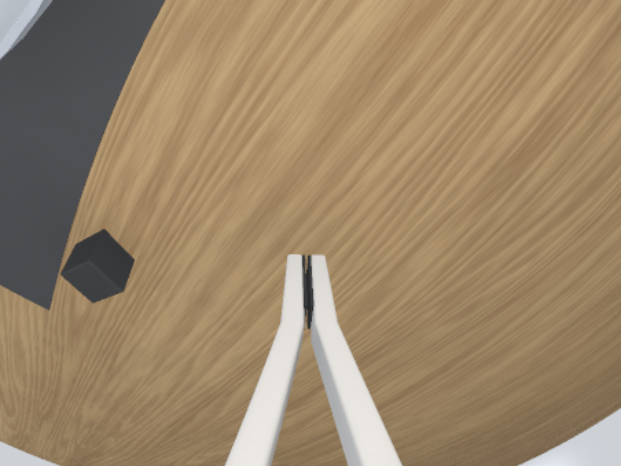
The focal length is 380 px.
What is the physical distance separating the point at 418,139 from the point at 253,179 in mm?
63

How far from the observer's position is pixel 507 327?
0.232 metres

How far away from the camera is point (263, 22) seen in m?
0.103

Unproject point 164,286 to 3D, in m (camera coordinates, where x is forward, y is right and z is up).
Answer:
(0.178, -0.071, -0.027)

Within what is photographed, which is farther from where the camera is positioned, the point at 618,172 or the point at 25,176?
the point at 618,172

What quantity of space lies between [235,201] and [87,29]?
0.084m

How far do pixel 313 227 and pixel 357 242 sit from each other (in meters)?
0.022

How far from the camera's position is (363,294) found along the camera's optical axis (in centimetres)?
19.1

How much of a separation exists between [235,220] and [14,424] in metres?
0.503

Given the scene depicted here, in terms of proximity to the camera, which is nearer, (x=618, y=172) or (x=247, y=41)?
(x=247, y=41)

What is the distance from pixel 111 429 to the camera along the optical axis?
0.329 m

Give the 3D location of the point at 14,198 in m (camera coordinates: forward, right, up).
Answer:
(0.135, -0.132, 0.012)

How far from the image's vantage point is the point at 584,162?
0.147 meters

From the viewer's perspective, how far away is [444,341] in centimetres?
23.2

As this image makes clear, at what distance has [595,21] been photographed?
0.103 meters

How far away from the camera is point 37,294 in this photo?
0.587ft

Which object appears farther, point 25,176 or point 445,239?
point 445,239
